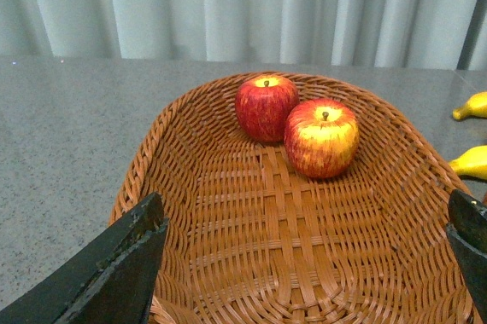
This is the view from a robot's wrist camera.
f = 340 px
On which side, left or right, of the fingers is the round red-streaked apple at (321, 130)? Right
From the tips of the fingers, how far forward along the approach axis is the brown wicker basket at (270, 245)? ~10.5 centimetres
How far must the arm move sideways so the gripper is aligned with the brown wicker basket at (270, 245)? Left: 0.8 centimetres
